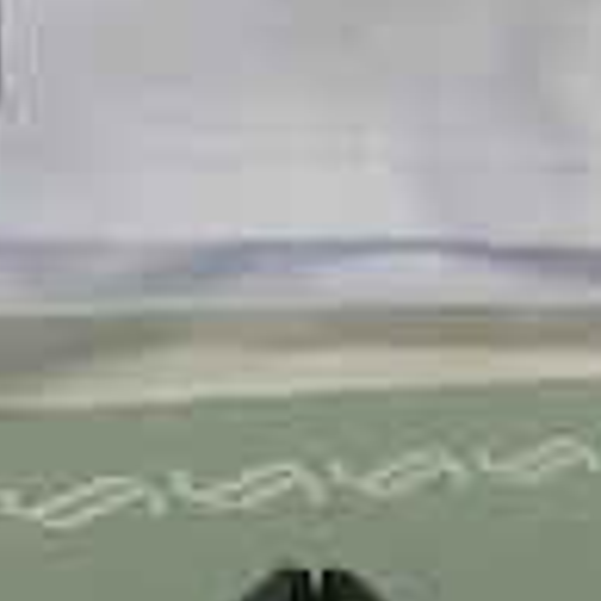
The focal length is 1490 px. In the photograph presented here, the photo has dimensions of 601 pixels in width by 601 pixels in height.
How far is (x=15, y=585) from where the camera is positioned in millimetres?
280

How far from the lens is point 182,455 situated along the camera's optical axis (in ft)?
0.96

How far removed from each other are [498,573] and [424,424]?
0.124 ft

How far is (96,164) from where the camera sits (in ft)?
0.94

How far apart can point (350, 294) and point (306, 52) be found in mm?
49

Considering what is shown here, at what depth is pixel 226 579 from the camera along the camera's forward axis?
0.972ft

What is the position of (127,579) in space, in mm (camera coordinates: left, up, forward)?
(34, -54, 288)

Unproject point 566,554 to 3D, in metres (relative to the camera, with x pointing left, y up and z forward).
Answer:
(-0.059, -0.057, 0.328)

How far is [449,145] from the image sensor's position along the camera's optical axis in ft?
1.04

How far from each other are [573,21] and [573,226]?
0.04m

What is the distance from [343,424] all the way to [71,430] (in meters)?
0.06

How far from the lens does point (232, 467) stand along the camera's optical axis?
297 millimetres

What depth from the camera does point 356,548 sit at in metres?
0.31

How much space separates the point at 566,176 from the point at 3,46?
12.4 cm

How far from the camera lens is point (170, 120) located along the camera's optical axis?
292mm

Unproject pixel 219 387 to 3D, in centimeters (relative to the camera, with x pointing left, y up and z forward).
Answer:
(1.6, -1.7, 29.6)

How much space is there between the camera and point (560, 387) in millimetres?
327

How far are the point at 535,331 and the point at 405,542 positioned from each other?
2.14 inches
